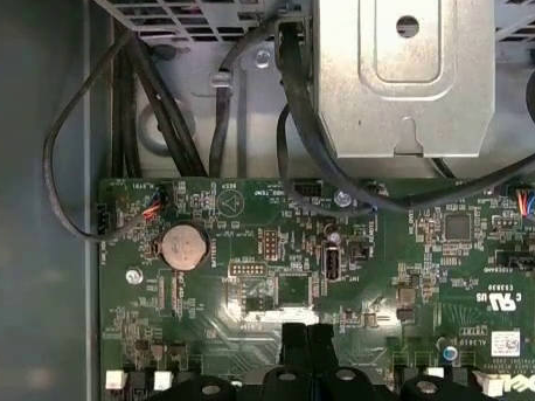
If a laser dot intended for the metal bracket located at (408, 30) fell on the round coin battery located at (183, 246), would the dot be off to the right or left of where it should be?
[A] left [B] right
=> A
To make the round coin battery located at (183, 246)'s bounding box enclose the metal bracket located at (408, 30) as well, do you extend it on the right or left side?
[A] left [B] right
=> B
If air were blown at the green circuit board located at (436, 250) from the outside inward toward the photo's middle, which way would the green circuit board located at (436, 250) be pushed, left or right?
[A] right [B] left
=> B
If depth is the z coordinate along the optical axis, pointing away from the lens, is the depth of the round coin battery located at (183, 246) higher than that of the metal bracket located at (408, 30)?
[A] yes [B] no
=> A
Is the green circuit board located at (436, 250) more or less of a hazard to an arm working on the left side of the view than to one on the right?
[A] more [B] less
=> B
